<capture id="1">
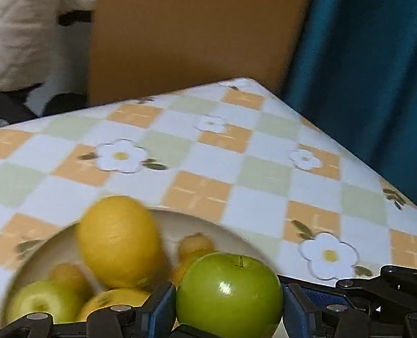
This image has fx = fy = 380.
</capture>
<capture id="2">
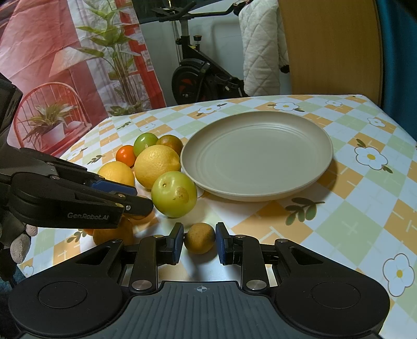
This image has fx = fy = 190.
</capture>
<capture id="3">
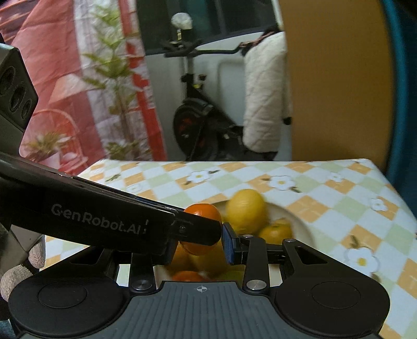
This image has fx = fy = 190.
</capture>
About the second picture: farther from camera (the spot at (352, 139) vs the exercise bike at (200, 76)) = The exercise bike at (200, 76)
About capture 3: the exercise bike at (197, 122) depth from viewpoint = 123.5 cm
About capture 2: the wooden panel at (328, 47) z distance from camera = 35.5 cm
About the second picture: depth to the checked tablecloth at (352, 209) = 15.0 cm
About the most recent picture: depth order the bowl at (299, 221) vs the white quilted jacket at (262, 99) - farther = The white quilted jacket
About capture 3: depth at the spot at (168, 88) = 145.6 cm
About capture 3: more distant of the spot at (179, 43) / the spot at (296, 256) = The spot at (179, 43)
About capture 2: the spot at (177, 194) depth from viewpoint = 17.7 cm
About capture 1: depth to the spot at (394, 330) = 8.8 cm
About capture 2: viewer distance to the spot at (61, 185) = 11.5 cm
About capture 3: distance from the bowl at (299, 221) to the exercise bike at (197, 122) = 111.5 cm
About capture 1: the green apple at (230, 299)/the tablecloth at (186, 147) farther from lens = The tablecloth
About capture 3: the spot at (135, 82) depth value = 97.5 cm
